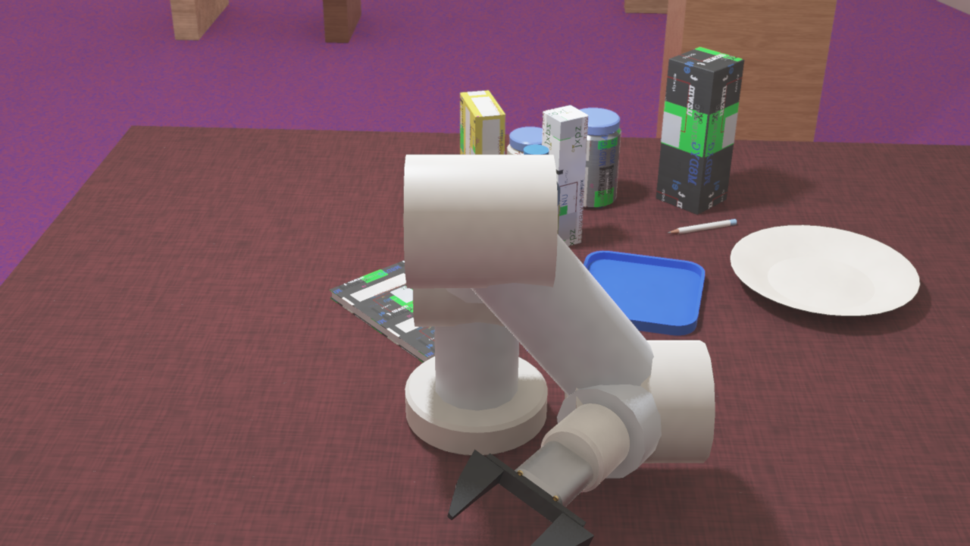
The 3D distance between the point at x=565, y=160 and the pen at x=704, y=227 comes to 0.2 m.
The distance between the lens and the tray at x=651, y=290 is 1.4 m.
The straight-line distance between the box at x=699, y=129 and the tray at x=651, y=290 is 0.3 m.
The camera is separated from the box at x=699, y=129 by 1.5 m.
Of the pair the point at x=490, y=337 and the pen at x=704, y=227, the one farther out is the pen at x=704, y=227.
